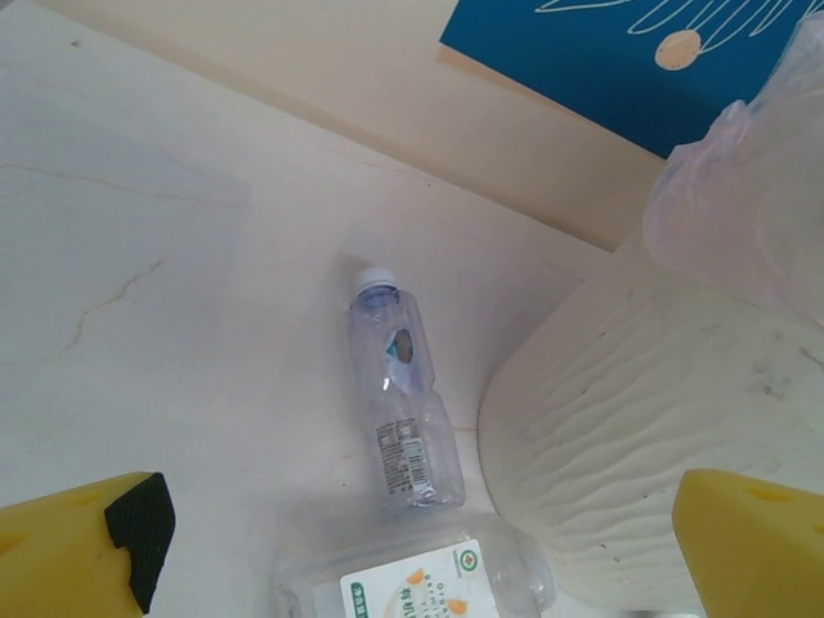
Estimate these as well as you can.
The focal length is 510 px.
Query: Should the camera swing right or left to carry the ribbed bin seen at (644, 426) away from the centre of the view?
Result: left
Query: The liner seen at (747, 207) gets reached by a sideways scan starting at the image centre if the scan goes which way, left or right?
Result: right
